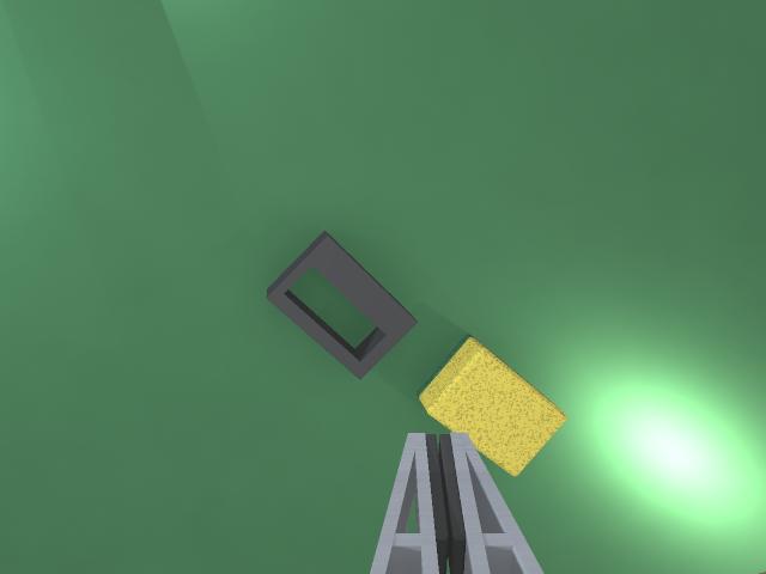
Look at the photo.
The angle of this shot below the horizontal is 72°.
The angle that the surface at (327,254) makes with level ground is 0°.
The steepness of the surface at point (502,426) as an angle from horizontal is 0°.
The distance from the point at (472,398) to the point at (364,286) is 11 cm.
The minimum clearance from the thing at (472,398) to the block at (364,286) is 4 cm.
